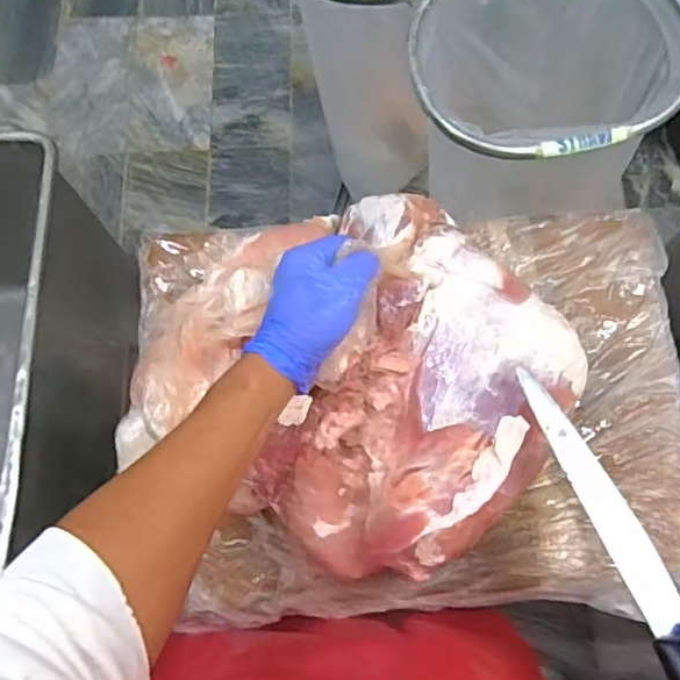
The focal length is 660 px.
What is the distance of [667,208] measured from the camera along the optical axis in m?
1.490

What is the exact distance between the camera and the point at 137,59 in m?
1.610

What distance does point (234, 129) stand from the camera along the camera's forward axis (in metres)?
1.577

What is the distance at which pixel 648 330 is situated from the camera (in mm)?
701

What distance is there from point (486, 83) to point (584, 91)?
16.2cm

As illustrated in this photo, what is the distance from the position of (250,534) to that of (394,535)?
9.31 inches

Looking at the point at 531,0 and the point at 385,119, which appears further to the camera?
the point at 385,119

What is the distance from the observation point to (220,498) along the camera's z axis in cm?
42.6

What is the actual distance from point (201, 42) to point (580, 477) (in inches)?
58.71

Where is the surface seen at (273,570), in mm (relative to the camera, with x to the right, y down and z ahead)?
(-64, 225, 667)

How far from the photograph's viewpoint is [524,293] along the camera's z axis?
1.764ft

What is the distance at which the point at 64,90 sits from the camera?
5.293 feet

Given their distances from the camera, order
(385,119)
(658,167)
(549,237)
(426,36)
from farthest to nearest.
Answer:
(658,167) → (385,119) → (426,36) → (549,237)

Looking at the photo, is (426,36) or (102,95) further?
(102,95)

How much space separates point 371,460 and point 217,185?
1.147 meters

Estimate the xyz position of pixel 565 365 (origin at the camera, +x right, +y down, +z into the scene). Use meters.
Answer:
(0.186, 0.021, 0.534)

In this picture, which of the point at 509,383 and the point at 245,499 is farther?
the point at 245,499

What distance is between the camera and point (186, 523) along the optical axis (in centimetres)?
39.9

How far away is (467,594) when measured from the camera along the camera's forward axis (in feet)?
2.143

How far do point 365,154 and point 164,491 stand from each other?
1073 mm

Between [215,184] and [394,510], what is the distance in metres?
1.226

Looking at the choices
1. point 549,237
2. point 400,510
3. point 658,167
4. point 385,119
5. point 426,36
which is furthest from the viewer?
point 658,167

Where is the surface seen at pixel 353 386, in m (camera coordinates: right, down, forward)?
(0.013, 0.038, 0.554)
